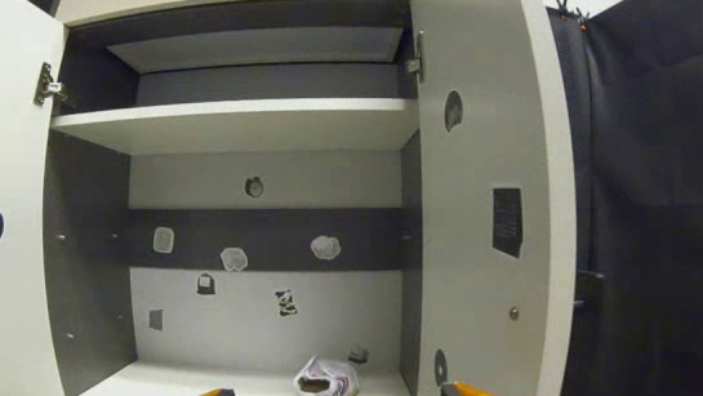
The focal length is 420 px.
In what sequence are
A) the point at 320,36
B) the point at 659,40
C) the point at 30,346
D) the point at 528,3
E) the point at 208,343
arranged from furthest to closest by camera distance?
the point at 659,40 → the point at 208,343 → the point at 320,36 → the point at 30,346 → the point at 528,3

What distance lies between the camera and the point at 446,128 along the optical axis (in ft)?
1.151

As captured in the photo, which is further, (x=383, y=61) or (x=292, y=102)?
(x=383, y=61)

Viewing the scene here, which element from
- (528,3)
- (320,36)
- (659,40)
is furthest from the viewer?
(659,40)

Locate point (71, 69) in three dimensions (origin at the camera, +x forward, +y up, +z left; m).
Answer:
(0.461, 0.210, 0.390)

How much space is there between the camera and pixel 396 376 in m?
0.658

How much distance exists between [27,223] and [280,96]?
19.26 inches

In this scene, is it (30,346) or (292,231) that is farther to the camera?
(292,231)

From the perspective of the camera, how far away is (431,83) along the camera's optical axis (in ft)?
1.308

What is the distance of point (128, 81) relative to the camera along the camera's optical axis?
0.652 m

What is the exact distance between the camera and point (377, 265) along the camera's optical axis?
28.24 inches

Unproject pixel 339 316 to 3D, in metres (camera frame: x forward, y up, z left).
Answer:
(0.703, -0.237, 0.019)

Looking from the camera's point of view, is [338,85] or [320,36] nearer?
[320,36]

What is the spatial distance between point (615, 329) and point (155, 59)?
1.246 m

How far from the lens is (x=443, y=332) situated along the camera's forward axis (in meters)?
0.343

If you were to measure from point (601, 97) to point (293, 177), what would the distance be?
3.070ft

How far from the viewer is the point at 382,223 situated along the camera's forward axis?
726mm

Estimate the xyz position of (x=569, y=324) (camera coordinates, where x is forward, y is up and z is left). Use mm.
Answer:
(175, -69, -108)

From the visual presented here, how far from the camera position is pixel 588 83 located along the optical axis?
41.82 inches

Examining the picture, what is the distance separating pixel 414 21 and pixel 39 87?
0.470 m

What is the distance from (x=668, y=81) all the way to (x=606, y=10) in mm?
381

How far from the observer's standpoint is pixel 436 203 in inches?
15.20

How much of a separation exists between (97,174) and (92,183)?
2.4 centimetres
